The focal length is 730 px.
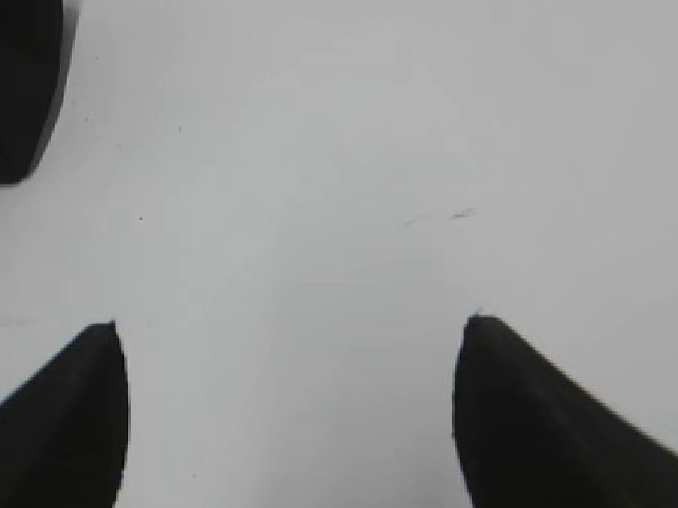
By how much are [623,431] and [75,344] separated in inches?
2.92

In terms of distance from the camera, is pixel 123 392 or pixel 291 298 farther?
pixel 291 298

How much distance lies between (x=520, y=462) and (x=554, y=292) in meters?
0.277

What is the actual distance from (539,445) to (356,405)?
24.8 centimetres

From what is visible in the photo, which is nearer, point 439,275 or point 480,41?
point 439,275

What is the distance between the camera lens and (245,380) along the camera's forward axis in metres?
0.337

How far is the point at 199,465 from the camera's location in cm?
31.8

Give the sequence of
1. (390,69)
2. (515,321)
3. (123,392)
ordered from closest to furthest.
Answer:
(123,392)
(515,321)
(390,69)

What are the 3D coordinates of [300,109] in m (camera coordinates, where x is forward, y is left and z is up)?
(0.418, 0.022, 0.083)

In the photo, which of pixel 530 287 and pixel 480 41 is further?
pixel 480 41

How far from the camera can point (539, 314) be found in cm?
35.6

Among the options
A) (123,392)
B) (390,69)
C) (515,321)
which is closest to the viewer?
(123,392)

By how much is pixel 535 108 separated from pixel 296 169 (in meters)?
0.141

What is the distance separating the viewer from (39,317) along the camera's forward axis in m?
0.350

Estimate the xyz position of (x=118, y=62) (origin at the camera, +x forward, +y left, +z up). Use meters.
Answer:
(0.432, 0.132, 0.115)

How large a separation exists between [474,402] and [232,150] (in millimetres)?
311

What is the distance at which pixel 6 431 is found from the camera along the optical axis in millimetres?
84

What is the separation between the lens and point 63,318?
1.147 ft

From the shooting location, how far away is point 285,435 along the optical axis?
32.6 centimetres

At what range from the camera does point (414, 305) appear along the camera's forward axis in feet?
1.175

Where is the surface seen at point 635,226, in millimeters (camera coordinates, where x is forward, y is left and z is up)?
(381, -150, 14)

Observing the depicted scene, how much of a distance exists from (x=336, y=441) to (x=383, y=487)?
0.089ft

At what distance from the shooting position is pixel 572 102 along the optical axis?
0.422 meters
